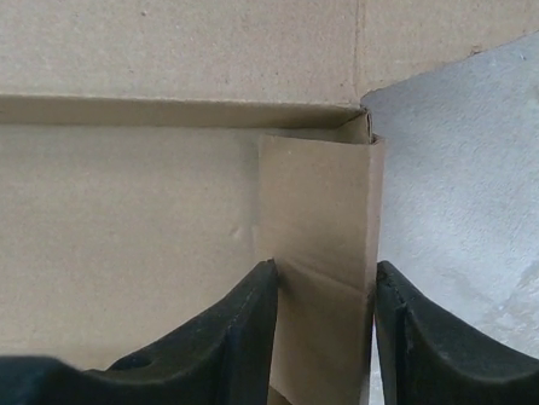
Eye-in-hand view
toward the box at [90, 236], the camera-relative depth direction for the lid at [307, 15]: farther
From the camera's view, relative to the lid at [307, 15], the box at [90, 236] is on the left.
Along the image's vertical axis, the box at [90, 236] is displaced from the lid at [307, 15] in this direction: down.
